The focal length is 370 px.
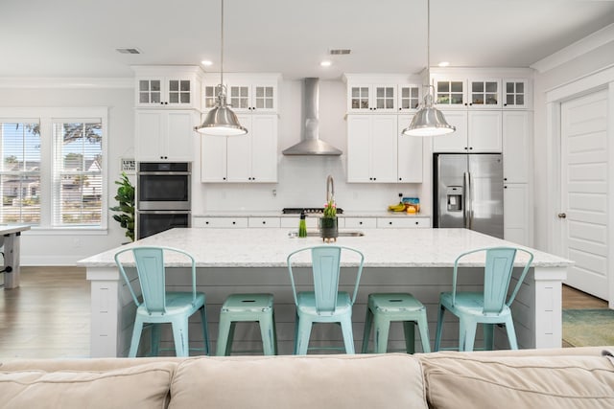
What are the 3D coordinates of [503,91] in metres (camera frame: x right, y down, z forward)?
(2.65, -1.53, 4.94)

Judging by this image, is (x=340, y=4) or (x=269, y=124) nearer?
(x=340, y=4)

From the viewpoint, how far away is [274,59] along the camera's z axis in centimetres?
459

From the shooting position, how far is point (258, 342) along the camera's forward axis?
2.38 meters

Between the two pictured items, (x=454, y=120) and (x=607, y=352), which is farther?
(x=454, y=120)

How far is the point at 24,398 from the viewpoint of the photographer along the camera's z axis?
85 centimetres

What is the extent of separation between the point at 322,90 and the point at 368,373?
16.4 feet

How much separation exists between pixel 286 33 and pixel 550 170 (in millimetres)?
3651

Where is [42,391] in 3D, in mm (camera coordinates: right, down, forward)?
(-633, 448, 875)

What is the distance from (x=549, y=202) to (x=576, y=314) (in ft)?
5.48

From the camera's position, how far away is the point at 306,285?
2365 millimetres

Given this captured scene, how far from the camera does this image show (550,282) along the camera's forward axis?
2025 mm

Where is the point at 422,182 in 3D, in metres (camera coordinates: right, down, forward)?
(1.60, -0.31, 5.07)

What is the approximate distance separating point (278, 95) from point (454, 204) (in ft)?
9.28

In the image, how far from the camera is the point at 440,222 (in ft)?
15.5

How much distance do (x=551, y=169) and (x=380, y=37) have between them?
2.75m

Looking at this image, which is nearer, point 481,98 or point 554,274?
point 554,274

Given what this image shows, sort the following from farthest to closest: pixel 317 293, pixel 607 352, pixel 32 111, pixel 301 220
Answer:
pixel 32 111, pixel 301 220, pixel 317 293, pixel 607 352

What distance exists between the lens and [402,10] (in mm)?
3330

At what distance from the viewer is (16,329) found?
3.14 meters

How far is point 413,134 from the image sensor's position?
2.91m

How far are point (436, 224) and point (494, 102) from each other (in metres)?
1.85

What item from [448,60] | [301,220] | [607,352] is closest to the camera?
[607,352]
